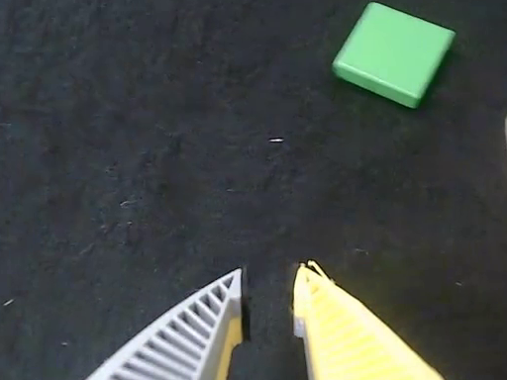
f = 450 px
### Does the green square measure more than 6.8cm in width?
No

### which direction does the green square have to move sideways to be centered in the pic?
left

